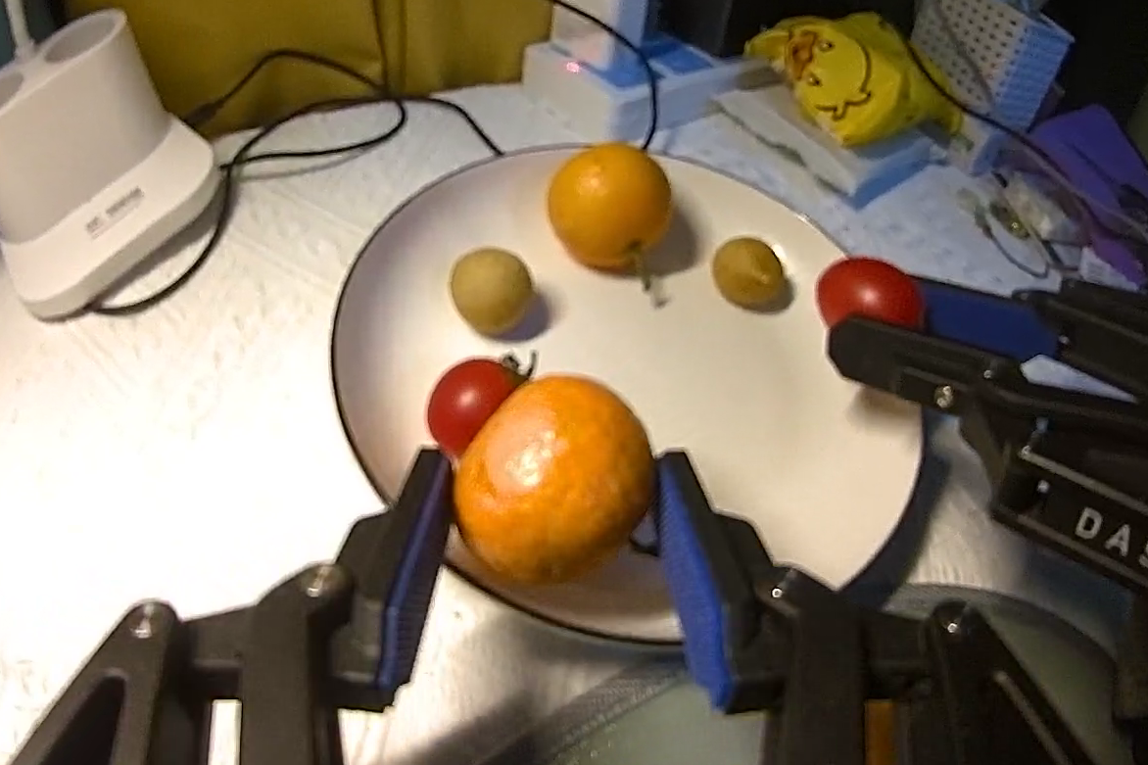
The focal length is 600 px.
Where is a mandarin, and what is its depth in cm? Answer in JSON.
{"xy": [555, 475], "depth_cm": 10.4}
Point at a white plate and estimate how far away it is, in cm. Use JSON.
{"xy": [817, 457], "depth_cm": 16.9}
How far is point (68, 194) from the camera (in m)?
0.184
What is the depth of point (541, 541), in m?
0.102
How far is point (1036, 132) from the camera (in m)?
0.317
